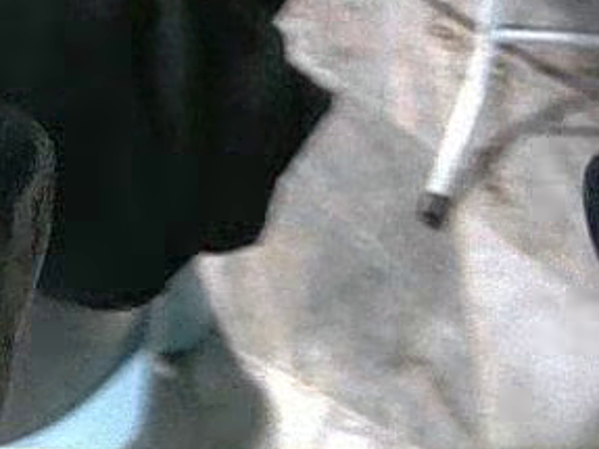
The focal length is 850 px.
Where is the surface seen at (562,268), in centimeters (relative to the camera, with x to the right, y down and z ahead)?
(30.5, 4.9, 100.6)

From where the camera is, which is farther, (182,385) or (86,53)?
(182,385)

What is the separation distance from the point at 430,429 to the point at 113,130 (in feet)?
2.166

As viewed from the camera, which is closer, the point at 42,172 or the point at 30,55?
the point at 42,172

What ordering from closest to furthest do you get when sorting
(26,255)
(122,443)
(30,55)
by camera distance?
(26,255)
(30,55)
(122,443)

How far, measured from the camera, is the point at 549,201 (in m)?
1.070

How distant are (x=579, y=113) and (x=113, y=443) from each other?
2.857 ft

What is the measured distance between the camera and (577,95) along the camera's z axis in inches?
47.40

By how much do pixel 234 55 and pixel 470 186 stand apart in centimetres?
78.1

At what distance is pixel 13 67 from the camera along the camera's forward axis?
25.7cm

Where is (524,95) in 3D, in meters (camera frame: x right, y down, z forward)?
(0.319, -0.184, 1.194)

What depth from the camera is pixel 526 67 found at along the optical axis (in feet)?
4.041

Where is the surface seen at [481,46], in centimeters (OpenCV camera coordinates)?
(22.7, -22.3, 104.9)

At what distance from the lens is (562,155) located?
3.686 feet

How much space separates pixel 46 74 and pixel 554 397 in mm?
759

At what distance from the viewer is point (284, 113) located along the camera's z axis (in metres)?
0.352

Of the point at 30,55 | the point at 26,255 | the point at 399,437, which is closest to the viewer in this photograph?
the point at 26,255

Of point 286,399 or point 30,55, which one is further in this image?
point 286,399

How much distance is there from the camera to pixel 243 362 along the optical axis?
2.952ft

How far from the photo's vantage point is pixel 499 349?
93.3 cm

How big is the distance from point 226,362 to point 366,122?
400 mm

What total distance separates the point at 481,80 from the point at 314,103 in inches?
27.52

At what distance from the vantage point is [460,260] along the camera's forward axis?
0.999 meters
